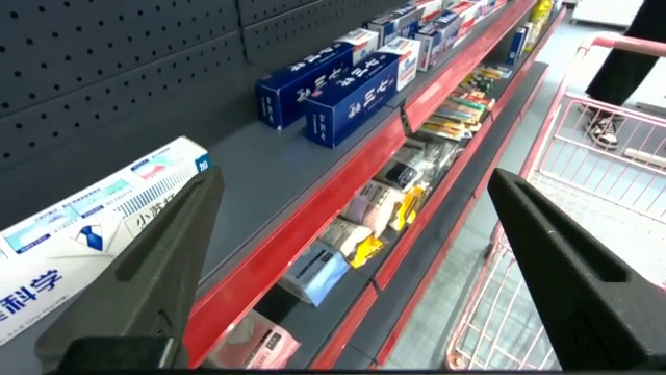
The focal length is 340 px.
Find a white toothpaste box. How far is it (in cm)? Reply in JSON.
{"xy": [403, 47], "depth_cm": 47.6}
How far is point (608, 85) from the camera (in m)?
1.913
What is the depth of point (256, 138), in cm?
41.9
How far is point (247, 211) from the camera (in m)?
0.324
